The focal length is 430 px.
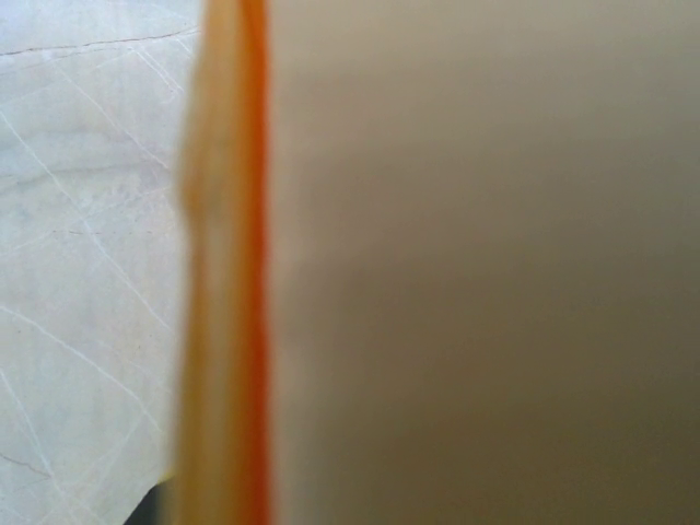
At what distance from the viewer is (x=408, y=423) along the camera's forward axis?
4.20 inches

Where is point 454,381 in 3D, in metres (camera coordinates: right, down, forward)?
(0.028, 0.030, 0.108)

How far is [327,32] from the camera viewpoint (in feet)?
0.462

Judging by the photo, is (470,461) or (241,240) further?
(241,240)

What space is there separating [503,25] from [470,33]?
12 mm

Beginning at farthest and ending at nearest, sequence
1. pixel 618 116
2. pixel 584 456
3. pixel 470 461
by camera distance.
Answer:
pixel 618 116 > pixel 584 456 > pixel 470 461

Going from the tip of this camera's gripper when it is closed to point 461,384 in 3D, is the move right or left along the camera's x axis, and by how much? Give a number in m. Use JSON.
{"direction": "right", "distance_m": 0.029}

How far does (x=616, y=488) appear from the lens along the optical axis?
0.101 m

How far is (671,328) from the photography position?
111 mm

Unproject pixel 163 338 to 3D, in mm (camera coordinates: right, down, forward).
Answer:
(-47, 20, 112)

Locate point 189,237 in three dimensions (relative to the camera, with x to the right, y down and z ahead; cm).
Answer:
(-4.3, -0.7, 12.0)

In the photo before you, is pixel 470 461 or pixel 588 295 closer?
pixel 470 461

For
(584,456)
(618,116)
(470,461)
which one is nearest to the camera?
(470,461)

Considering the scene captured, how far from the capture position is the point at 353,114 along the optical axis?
133 mm

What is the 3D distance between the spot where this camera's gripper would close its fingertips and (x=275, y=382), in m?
0.026

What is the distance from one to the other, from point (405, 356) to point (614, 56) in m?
0.119

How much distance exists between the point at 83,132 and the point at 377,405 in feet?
0.382

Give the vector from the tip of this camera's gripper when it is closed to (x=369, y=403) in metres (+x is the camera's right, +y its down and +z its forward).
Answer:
(0.006, 0.000, 0.015)

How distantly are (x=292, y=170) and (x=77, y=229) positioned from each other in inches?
2.49

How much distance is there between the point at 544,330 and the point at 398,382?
40mm

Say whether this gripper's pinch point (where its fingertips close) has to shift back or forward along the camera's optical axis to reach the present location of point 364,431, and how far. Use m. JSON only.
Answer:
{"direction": "back", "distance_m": 0.018}

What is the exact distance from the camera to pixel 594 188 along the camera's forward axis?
0.123 metres

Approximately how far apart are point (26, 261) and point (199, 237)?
0.048 meters

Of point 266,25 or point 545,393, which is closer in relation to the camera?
point 545,393

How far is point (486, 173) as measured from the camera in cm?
12.5

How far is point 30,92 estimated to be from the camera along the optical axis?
5.18 inches

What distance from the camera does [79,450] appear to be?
10.6cm
